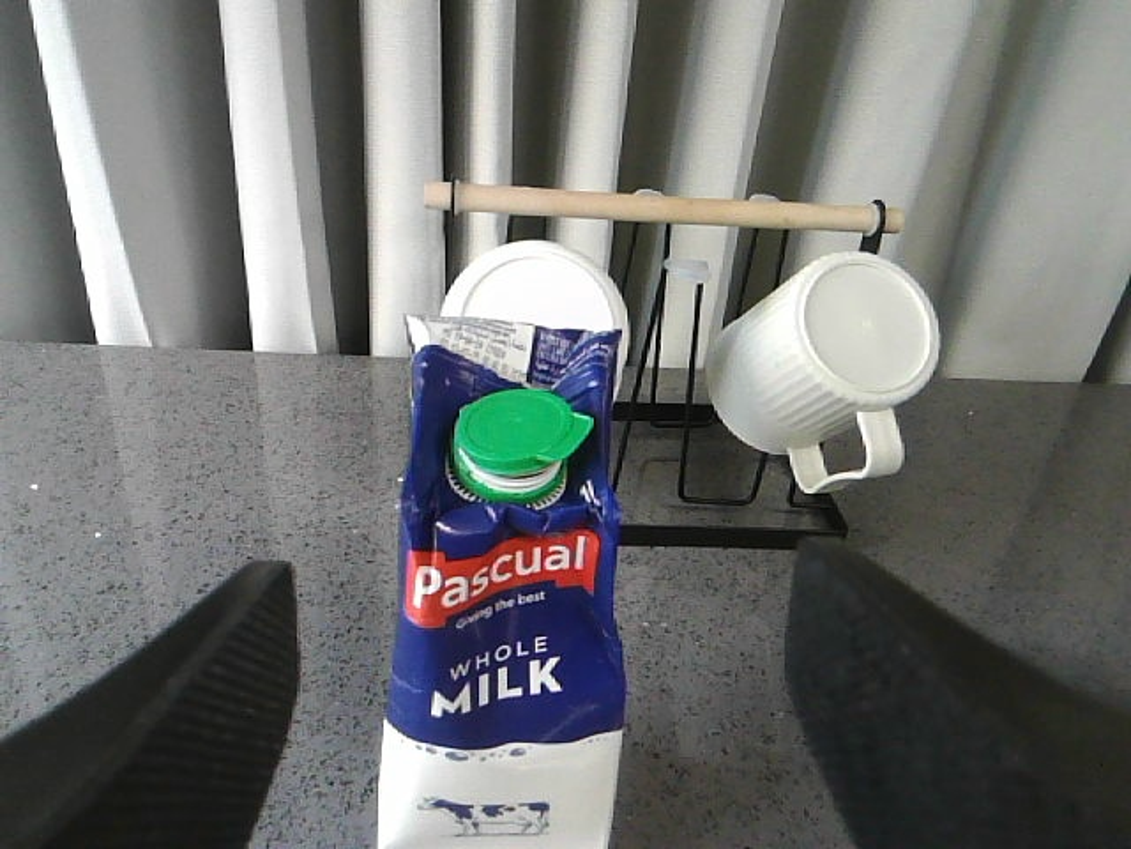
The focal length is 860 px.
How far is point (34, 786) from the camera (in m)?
0.064
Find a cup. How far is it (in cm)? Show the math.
Position in the image: (838, 345)
Edges: (751, 444), (933, 307)
Span in the image = sqrt((933 - 751)^2 + (444 - 307)^2) = 228 px
Real span: about 11.3 cm
Depth = focal length * real span / span in the image = 860 * 11.3 / 228 = 42.6 cm
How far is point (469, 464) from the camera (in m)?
0.213
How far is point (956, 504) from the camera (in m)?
0.537
